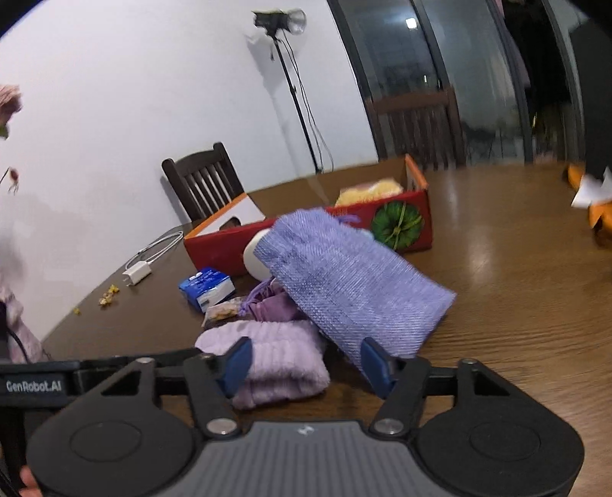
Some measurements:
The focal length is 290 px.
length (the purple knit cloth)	136 mm
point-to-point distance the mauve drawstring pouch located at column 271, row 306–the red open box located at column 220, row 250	178 mm
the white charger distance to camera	508 mm
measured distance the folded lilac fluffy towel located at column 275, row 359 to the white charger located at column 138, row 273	468 mm
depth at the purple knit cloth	188 mm
